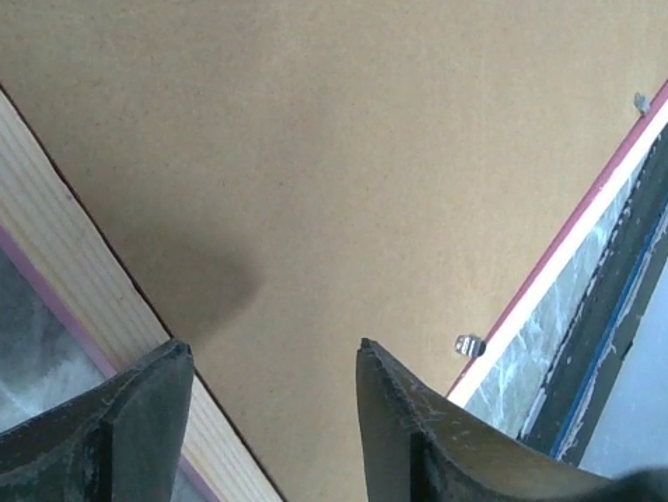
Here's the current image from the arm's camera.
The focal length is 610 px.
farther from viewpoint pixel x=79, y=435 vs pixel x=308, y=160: Pixel x=308, y=160
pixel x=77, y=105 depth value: 5 inches
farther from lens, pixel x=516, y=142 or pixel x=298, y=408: Pixel x=516, y=142
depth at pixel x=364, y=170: 8 inches
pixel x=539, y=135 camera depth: 11 inches
